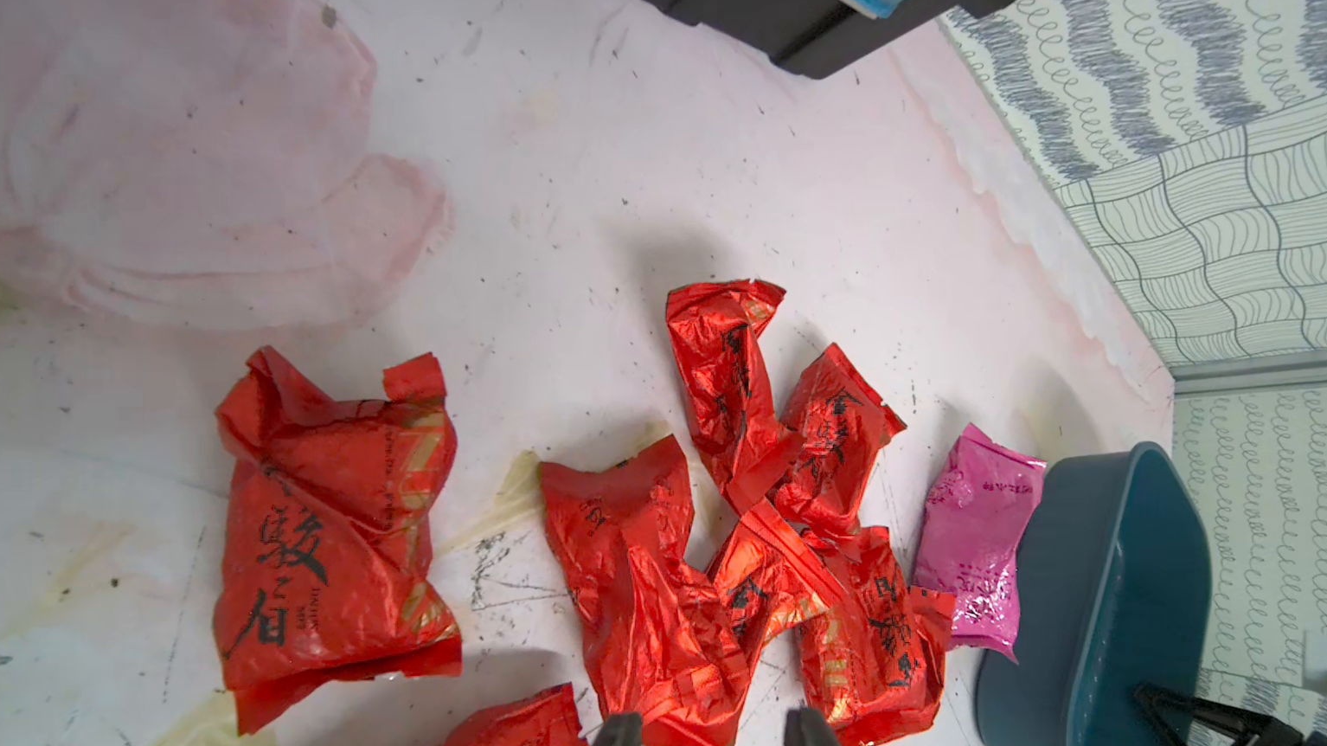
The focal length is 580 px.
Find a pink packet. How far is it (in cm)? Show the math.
Position in the image: (986, 490)
Endpoints: (960, 645), (992, 441)
Apparent span = √((992 − 960)² + (645 − 441)²) = 206 px
True span ≈ 11.4 cm
Depth = focal length × true span / apparent span = 580 × 11.4 / 206 = 32.1 cm
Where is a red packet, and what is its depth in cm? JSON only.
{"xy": [329, 606], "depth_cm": 14.1}
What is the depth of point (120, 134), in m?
0.149
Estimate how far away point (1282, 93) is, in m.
0.434
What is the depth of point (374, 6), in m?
0.188
